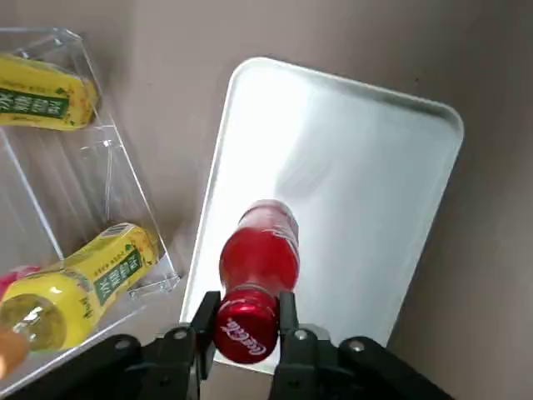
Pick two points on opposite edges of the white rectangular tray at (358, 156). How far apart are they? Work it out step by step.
True size ≈ 27.3 cm
Edges: (208, 185), (428, 233)
Size in the image = √((428 - 208)² + (233 - 185)²) = 225 px
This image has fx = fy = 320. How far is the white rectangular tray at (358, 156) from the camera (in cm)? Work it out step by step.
Depth = focal length × true size / size in the image = 320 × 27.3 / 225 = 38.8 cm
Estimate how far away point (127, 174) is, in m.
0.392
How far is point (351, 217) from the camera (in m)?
0.392
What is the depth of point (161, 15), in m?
0.354
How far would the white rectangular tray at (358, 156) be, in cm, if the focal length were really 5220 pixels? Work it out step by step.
Depth = focal length × true size / size in the image = 5220 × 27.3 / 225 = 633.4 cm
